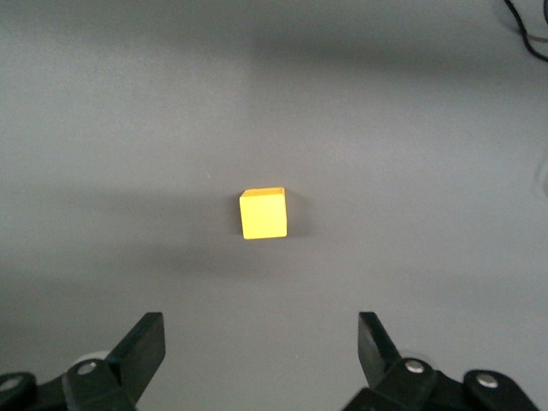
Let me know the depth of point (331, 111).

396 mm

How far into the scene is point (40, 163), counting from the camera?

418 mm

Who's closer to the camera, point (193, 67) or point (354, 340)?

Point (193, 67)

Compute the depth of point (57, 98) in camera coordinates.

401 mm

How far apart, point to point, are point (331, 111) and point (354, 340)?

309 mm

